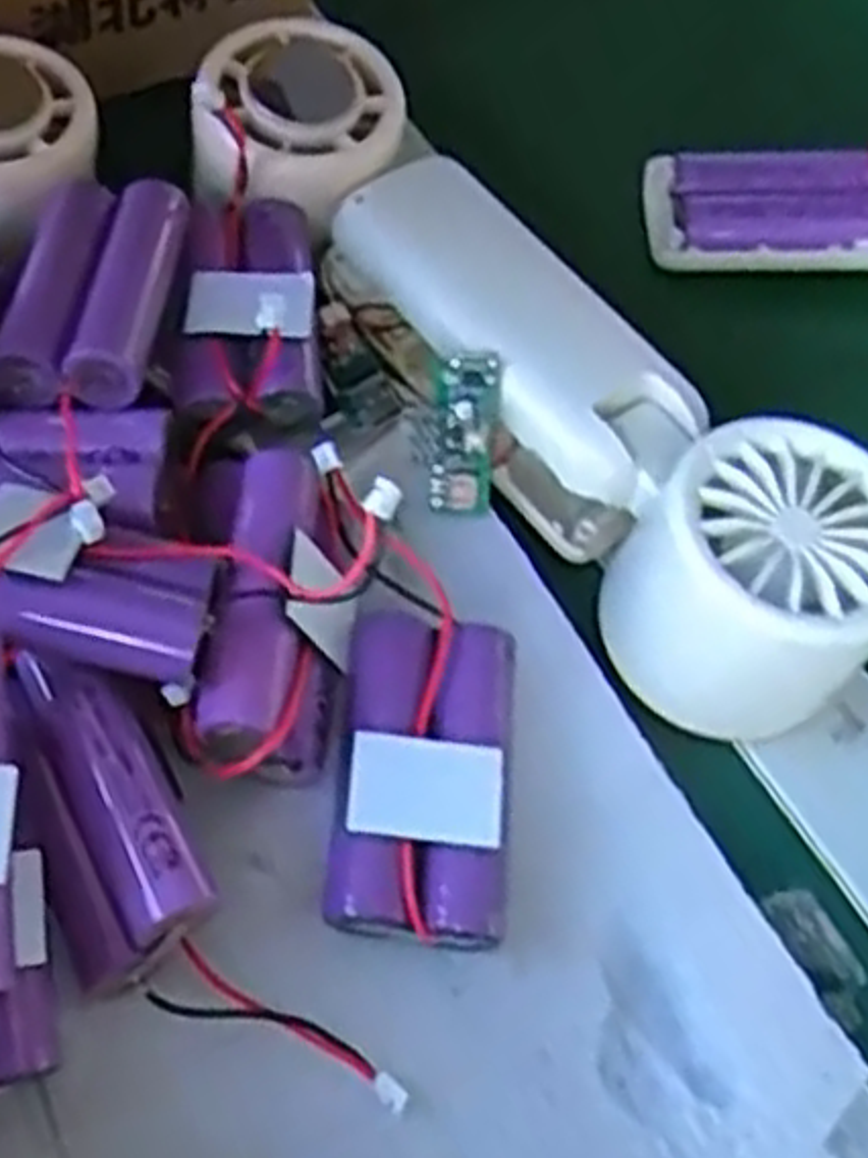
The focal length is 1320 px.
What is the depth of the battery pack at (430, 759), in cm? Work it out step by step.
Endpoints: (464, 622), (428, 944)
Real span ≈ 6.8 cm
Span in pixels = √((464 − 428)² + (944 − 622)²) = 324 px
Distance from the camera = focal length × real span ÷ span in pixels = 1320 × 6.8 ÷ 324 = 27.7 cm
